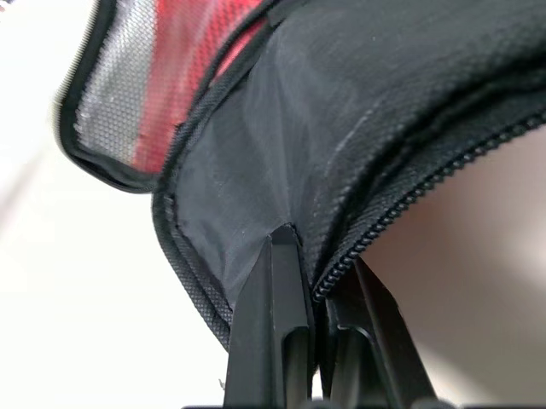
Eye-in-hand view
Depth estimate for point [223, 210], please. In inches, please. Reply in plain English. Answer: The camera is 5 in from point [223, 210].
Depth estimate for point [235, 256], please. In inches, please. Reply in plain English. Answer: The camera is 4 in from point [235, 256].
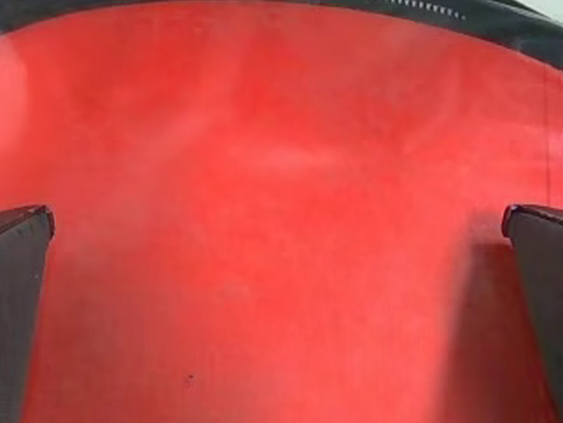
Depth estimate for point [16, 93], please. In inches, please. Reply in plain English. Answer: The camera is 5 in from point [16, 93].
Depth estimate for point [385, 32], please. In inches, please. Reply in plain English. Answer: The camera is 5 in from point [385, 32].
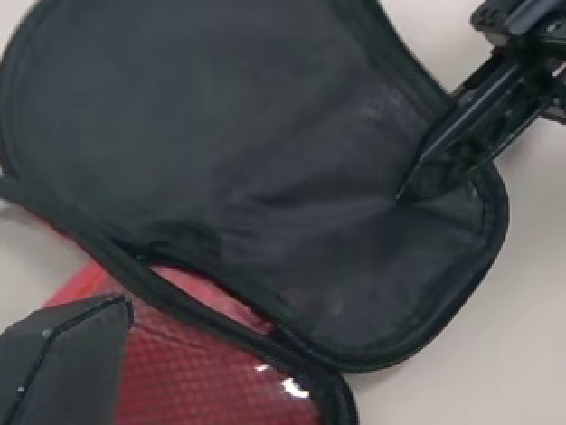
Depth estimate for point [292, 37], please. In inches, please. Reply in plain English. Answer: The camera is 15 in from point [292, 37].
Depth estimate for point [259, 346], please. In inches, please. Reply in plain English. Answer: The camera is 10 in from point [259, 346].
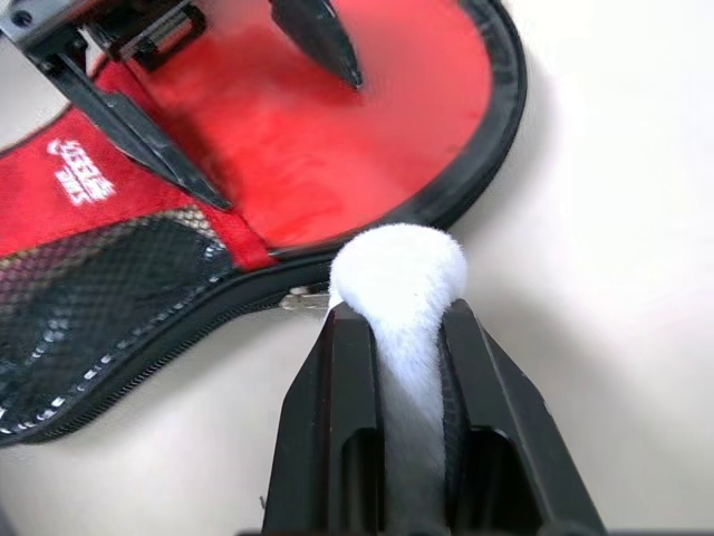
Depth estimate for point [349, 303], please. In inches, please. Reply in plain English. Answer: The camera is 3 in from point [349, 303].
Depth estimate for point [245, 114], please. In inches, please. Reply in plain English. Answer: The camera is 6 in from point [245, 114].
